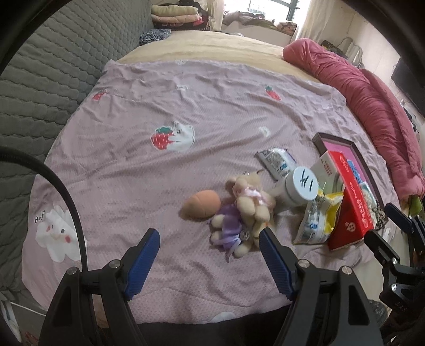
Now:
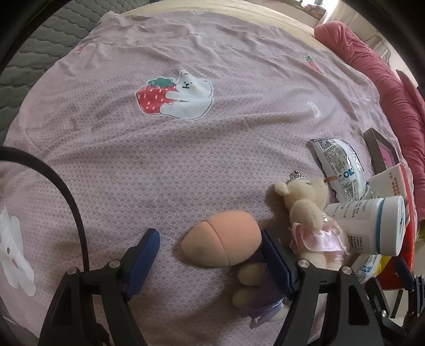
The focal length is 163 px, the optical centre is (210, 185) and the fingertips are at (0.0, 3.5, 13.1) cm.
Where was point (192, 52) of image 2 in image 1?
[180, 105]
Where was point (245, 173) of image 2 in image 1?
[213, 175]
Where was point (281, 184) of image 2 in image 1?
[233, 178]
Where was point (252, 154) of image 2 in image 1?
[216, 165]
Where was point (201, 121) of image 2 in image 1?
[188, 152]
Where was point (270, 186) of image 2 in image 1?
[227, 180]
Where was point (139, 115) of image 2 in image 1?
[155, 151]
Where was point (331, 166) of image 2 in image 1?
[271, 165]
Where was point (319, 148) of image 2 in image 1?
[263, 156]
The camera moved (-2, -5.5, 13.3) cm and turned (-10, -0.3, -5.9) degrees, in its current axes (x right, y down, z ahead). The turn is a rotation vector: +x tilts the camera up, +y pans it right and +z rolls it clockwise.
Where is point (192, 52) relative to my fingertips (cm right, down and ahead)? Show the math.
Match in image 1: (180, 105)
Lens distortion: too large to triangulate
Depth by eye: about 20.1 cm
Right of the camera: about -3.0 cm
Down from the camera: about -21.8 cm
From the fingertips = (right, down, depth) - fingertips = (-3.0, -21.8, 20.1) - (0.0, 3.5, 13.1) = (-3.0, -25.3, 7.0) cm
Between the fingers? no
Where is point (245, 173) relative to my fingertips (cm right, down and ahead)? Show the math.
Match in image 1: (213, 175)
Lens distortion: small
With the camera's turn undone = (213, 175) rotated by (10, 0.3, 5.9) degrees = (216, 146)
Parallax in x = 216 - 245 = -29 px
Pixels from centre = 216 - 210 = 6 px
Depth = (focal length * move right - pixels from centre * move ahead) / parallax = (163 * (-2) - 6 * 13.3) / (-29) = (-326 - 79.8) / (-29) = -405.8 / (-29) = 14.0 cm
Right of the camera = (x - centre x) * depth / focal length = (245 - 210) * 14.0 / 163 = 3.0 cm
Down from the camera = (y - centre y) * depth / focal length = (173 - 185) * 14.0 / 163 = -1.0 cm
From the fingertips = (right, down, depth) - fingertips = (3.0, -1.0, 14.0) - (0.0, 3.5, 13.1) = (3.0, -4.5, 0.9) cm
Between the fingers? no
